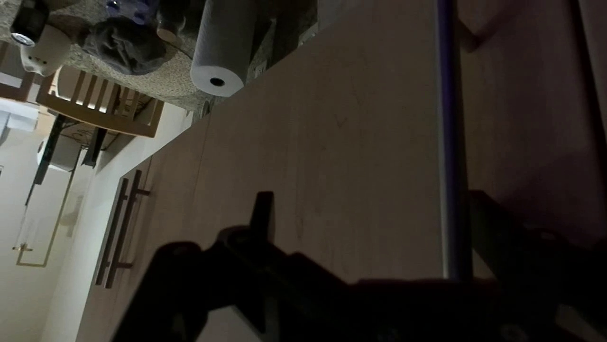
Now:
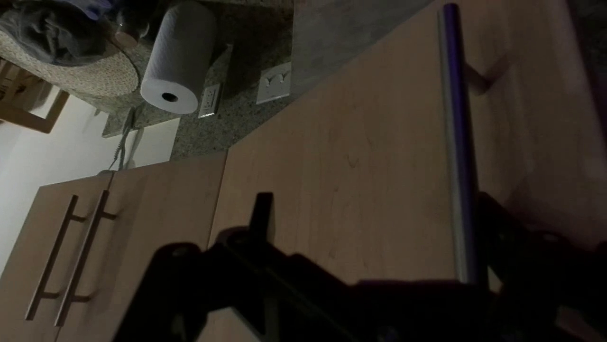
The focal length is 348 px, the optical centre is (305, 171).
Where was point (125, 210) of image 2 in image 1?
[155, 187]
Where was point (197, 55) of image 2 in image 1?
[235, 35]
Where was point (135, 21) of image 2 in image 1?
[173, 16]
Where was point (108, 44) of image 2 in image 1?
[167, 46]
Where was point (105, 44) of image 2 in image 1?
[164, 46]
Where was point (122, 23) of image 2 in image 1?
[161, 21]
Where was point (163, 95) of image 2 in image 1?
[211, 81]
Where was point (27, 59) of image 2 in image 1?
[119, 76]
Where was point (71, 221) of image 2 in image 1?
[124, 201]
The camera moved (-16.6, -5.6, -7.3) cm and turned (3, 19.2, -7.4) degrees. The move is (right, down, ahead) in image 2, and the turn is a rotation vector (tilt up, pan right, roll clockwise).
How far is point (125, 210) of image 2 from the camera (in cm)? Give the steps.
In image 1: (155, 187)
Lens distortion: small
Corrected for the turn = (155, 187) rotated by (-3, -19.2, 7.4) degrees = (-17, 178)
Disparity in x = -17 − 125 = -142 px
Pixels from centre = -17 − 305 = -322 px
Depth = (focal length × move right − pixels from centre × move ahead) ÷ disparity = (348 × (-16.6) − (-322) × (-7.3)) ÷ (-142) = (-5776.8 − 2350.6) ÷ (-142) = -8127.4 ÷ (-142) = 57.2 cm
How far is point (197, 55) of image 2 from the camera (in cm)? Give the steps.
In image 1: (235, 35)
Lens distortion: small
Corrected for the turn = (235, 35) rotated by (-3, -19.2, 7.4) degrees = (123, 23)
Disparity in x = 123 − 197 = -74 px
Pixels from centre = 123 − 305 = -182 px
Depth = (focal length × move right − pixels from centre × move ahead) ÷ disparity = (348 × (-16.6) − (-182) × (-7.3)) ÷ (-74) = (-5776.8 − 1328.6) ÷ (-74) = -7105.4 ÷ (-74) = 96.0 cm
